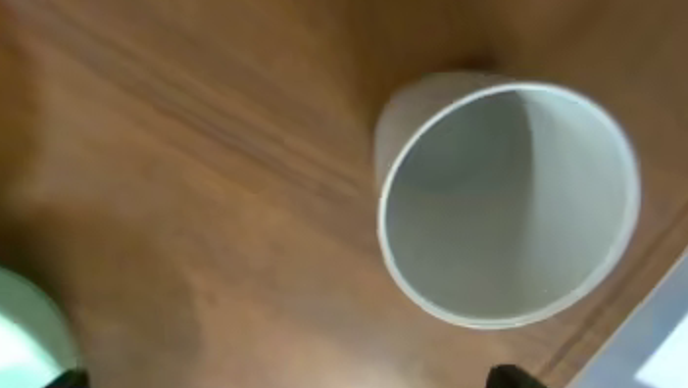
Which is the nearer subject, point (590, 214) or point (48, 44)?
point (590, 214)

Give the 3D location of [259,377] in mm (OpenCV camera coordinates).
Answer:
(-41, 88, 307)

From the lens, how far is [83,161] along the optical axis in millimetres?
263

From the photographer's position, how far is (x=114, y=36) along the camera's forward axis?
0.809 ft

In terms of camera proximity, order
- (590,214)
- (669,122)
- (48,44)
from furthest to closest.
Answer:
(669,122), (48,44), (590,214)

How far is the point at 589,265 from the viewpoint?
0.668 ft

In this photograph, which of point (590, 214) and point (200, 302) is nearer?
point (590, 214)

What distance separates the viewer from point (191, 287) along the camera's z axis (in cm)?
28.8

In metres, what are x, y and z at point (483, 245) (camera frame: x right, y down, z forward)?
(0.051, 0.019, 0.244)

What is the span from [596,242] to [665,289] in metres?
0.127

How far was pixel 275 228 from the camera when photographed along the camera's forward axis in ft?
0.921

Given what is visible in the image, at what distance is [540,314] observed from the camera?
0.205 meters

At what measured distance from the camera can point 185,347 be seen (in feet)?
0.979

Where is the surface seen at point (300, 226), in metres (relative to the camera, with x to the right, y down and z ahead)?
(-0.020, 0.014, 0.282)

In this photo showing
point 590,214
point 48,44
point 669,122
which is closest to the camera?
point 590,214

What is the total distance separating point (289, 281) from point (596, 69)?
0.160 metres

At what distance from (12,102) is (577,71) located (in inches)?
9.18

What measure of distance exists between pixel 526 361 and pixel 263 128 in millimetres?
170

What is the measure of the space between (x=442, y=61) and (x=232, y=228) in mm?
114

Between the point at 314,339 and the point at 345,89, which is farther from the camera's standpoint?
the point at 314,339

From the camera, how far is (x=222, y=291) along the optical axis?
29.0 centimetres

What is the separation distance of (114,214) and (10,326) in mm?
62

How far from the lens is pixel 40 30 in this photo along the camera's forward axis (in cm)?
24.3
